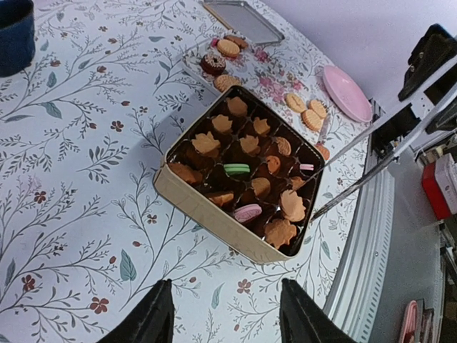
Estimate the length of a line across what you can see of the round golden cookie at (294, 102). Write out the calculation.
Real size ≈ 4.7 cm
Edge pixels: (286, 94), (303, 111)
Apparent size = sqrt((303 - 286)^2 + (111 - 94)^2) = 24 px
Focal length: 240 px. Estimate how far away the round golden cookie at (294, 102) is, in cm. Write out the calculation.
Depth = focal length * real size / apparent size = 240 * 4.7 / 24 = 47.0 cm
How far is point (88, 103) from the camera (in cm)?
27.3
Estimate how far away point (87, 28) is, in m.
0.323
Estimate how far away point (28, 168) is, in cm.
20.6
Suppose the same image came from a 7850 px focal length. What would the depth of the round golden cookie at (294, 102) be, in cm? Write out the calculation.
Depth = focal length * real size / apparent size = 7850 * 4.7 / 24 = 1537.3 cm
